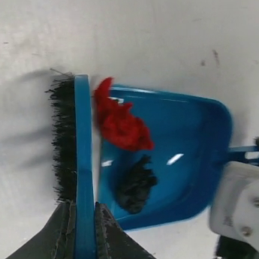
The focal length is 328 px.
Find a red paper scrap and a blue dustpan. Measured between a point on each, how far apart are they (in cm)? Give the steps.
Red paper scrap: at (121, 124), depth ≈ 24.8 cm
Blue dustpan: at (187, 168), depth ≈ 31.4 cm
Offset in the image plane ≈ 7.6 cm
Depth offset = 31.4 - 24.8 = 6.6 cm
Distance = √(offset in the image plane² + depth offset²) = √(7.6² + 6.6²) = 10.1 cm
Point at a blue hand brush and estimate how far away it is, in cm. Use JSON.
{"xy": [82, 160], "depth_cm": 13.6}
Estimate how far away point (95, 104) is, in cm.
24.3
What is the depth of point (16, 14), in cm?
19.8
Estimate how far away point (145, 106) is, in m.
0.267
